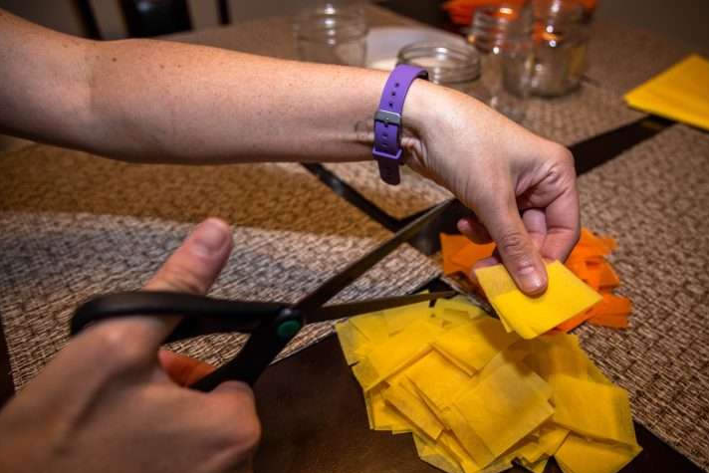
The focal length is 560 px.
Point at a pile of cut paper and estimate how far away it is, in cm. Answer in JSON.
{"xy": [492, 381], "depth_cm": 28.2}
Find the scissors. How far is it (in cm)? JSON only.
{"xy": [256, 315], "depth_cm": 23.0}
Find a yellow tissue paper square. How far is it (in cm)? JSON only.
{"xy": [540, 307], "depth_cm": 27.4}
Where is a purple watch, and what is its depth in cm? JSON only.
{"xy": [392, 120], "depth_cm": 31.2}
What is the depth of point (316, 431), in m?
0.277
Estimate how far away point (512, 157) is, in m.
0.303
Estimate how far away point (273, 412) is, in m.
0.282
